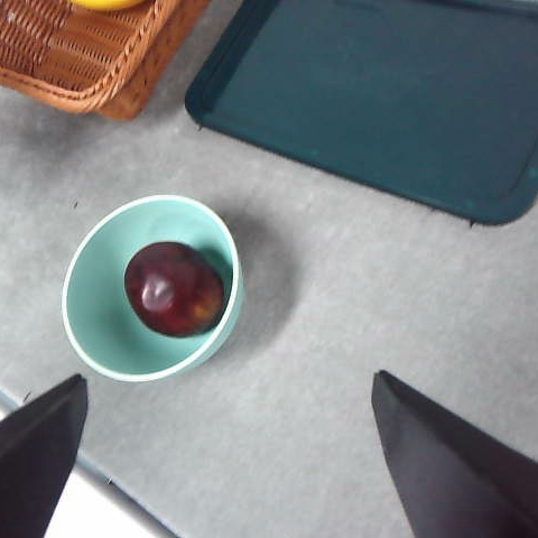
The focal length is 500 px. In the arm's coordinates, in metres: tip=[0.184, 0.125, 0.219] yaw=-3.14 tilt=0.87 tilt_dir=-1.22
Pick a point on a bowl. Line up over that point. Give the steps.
Bowl: pixel (107, 335)
Spot straight below the gripper: (354, 454)
Offset right in the picture ~ -0.145 m
Offset up in the picture ~ 0.070 m
Picture right, in the arm's axes = (cos(yaw), sin(yaw)) = (cos(-3.14), sin(-3.14)) = (-1.000, -0.002)
Picture up, in the arm's axes = (-sin(yaw), cos(yaw)) = (0.002, -1.000)
Move = offset right * picture right + offset up * picture up = -0.145 * (-1.000, -0.002) + 0.070 * (0.002, -1.000) = (0.145, -0.070) m
Goal = tip + move = (0.184, 0.125) + (0.145, -0.070) = (0.329, 0.055) m
Length of the move = sqrt(0.145**2 + (-0.070)**2) = 0.161 m
Lined up to begin with (within 0.02 m)? 0.161 >= 0.02, so no
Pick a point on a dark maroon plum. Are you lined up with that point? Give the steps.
Dark maroon plum: pixel (174, 290)
Spot straight below the gripper: (354, 454)
Offset right in the picture ~ -0.089 m
Offset up in the picture ~ 0.088 m
Picture right, in the arm's axes = (cos(yaw), sin(yaw)) = (cos(-3.14), sin(-3.14)) = (-1.000, -0.002)
Picture up, in the arm's axes = (-sin(yaw), cos(yaw)) = (0.002, -1.000)
Move = offset right * picture right + offset up * picture up = -0.089 * (-1.000, -0.002) + 0.088 * (0.002, -1.000) = (0.089, -0.088) m
Goal = tip + move = (0.184, 0.125) + (0.089, -0.088) = (0.273, 0.037) m
Length of the move = sqrt(0.089**2 + (-0.088)**2) = 0.125 m
Lined up (within 0.02 m)? 0.125 >= 0.02, so no
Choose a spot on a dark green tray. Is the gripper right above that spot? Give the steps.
Dark green tray: pixel (441, 105)
Spot straight below the gripper: (354, 454)
Offset right in the picture ~ 0.078 m
Offset up in the picture ~ 0.218 m
Picture right, in the arm's axes = (cos(yaw), sin(yaw)) = (cos(-3.14), sin(-3.14)) = (-1.000, -0.002)
Picture up, in the arm's axes = (-sin(yaw), cos(yaw)) = (0.002, -1.000)
Move = offset right * picture right + offset up * picture up = 0.078 * (-1.000, -0.002) + 0.218 * (0.002, -1.000) = (-0.078, -0.218) m
Goal = tip + move = (0.184, 0.125) + (-0.078, -0.218) = (0.106, -0.093) m
Length of the move = sqrt((-0.078)**2 + (-0.218)**2) = 0.232 m
Lined up (within 0.02 m)? 0.232 >= 0.02, so no
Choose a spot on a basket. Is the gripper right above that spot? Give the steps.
Basket: pixel (77, 58)
Spot straight below the gripper: (354, 454)
Offset right in the picture ~ -0.217 m
Offset up in the picture ~ 0.346 m
Picture right, in the arm's axes = (cos(yaw), sin(yaw)) = (cos(-3.14), sin(-3.14)) = (-1.000, -0.002)
Picture up, in the arm's axes = (-sin(yaw), cos(yaw)) = (0.002, -1.000)
Move = offset right * picture right + offset up * picture up = -0.217 * (-1.000, -0.002) + 0.346 * (0.002, -1.000) = (0.218, -0.346) m
Goal = tip + move = (0.184, 0.125) + (0.218, -0.346) = (0.402, -0.221) m
Length of the move = sqrt(0.218**2 + (-0.346)**2) = 0.409 m
Lined up (within 0.02 m)? 0.409 >= 0.02, so no
